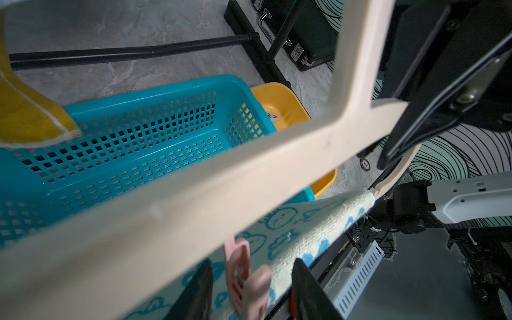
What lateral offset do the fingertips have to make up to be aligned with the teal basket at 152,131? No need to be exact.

158 millimetres left

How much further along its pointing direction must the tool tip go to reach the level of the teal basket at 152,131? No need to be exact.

roughly 211 millimetres

